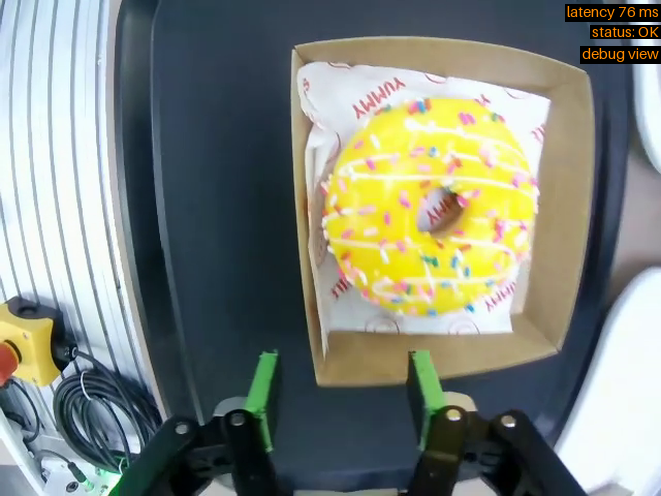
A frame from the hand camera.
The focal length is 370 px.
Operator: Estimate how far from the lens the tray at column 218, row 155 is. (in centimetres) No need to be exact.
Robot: 16 cm.
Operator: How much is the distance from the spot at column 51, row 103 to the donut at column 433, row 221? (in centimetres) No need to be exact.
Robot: 36 cm.
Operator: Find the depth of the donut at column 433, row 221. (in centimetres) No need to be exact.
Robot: 16 cm.
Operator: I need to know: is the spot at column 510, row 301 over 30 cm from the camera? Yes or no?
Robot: No.
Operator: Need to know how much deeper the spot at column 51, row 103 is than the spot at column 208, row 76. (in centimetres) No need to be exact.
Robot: 11 cm.
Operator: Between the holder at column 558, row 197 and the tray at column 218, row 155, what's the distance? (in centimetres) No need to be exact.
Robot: 17 cm.
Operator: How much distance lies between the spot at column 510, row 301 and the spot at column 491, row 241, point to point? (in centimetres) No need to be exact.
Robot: 7 cm.
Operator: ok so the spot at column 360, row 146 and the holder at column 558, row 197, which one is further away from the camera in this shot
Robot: The holder at column 558, row 197.
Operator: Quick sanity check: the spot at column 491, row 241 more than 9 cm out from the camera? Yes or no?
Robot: Yes.
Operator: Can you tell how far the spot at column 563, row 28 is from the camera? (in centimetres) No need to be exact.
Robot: 15 cm.
